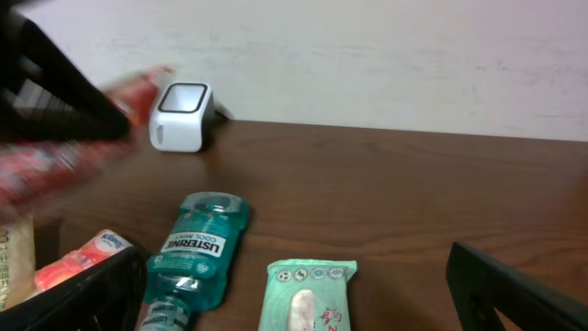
lateral correction for the packet at (305,300)	right by 1.1 centimeters
gap fingertips the small white barcode scanner	43.4 centimeters
the packet at (305,300) offset from the gripper tips along pointing direction	9.5 centimeters
